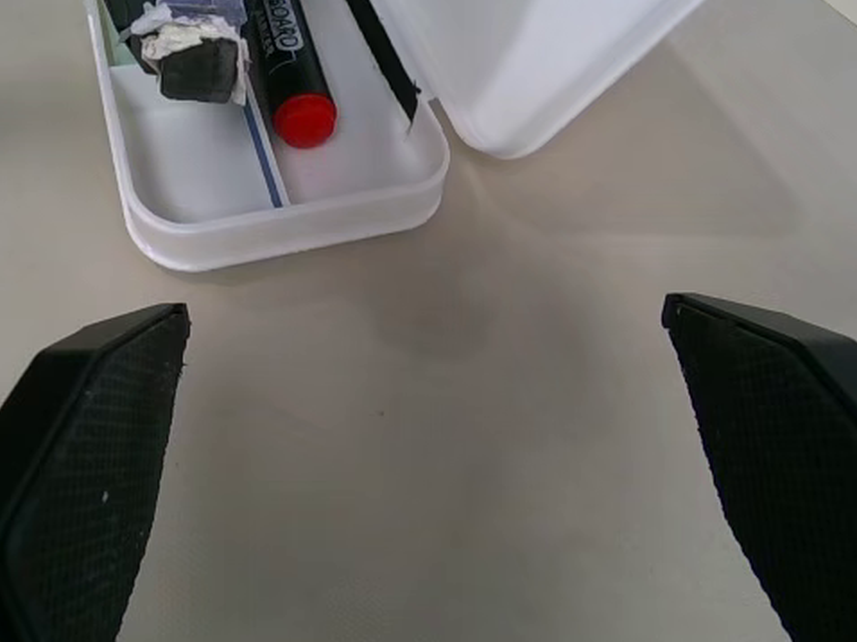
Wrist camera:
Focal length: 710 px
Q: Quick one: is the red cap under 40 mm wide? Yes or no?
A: yes
